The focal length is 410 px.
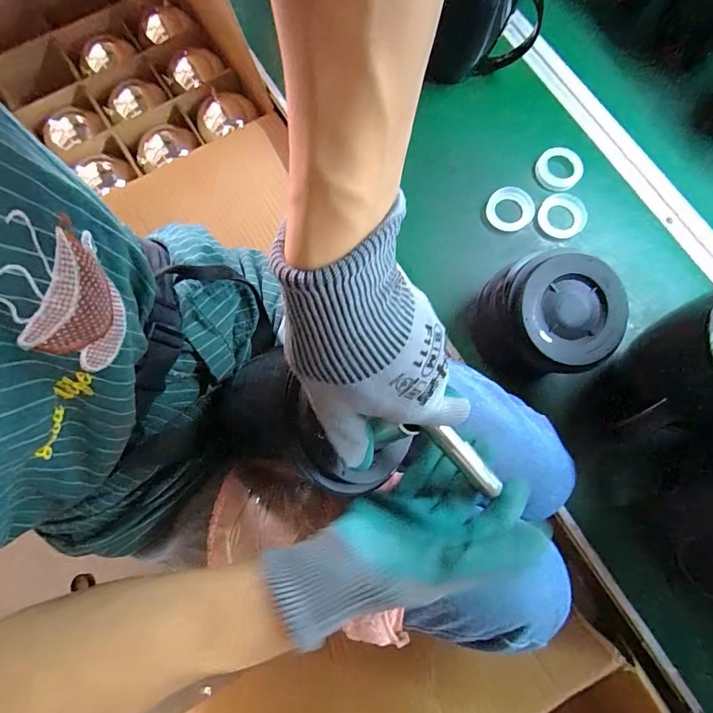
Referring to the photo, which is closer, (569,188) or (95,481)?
(95,481)

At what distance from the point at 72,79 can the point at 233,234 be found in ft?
1.277

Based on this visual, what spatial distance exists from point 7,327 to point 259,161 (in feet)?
1.576

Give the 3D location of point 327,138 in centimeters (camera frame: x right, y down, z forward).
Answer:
(-0.9, -7.0, 13.2)

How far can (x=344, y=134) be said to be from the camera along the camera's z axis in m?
0.132

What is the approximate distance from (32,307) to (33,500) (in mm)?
168

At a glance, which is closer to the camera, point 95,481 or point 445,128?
point 95,481

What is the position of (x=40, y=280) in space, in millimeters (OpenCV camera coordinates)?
(-144, -34, 187)

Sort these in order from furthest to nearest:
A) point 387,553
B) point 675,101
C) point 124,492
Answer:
1. point 675,101
2. point 124,492
3. point 387,553

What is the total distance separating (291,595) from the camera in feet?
0.826

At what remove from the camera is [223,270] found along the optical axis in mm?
384

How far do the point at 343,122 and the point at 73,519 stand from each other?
403 millimetres

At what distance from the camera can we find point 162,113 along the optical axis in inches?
25.82

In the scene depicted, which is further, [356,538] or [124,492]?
[124,492]

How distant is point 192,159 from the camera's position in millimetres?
618

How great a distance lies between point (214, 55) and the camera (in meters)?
0.674

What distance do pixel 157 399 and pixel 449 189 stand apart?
18.00 inches

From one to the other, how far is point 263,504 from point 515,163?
1.744 ft

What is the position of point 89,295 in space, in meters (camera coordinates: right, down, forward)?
(-0.140, -0.032, 0.216)

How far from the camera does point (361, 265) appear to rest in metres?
0.165

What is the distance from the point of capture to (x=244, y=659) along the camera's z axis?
0.246 metres

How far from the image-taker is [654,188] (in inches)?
22.01

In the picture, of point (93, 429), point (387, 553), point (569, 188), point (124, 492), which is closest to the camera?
point (387, 553)
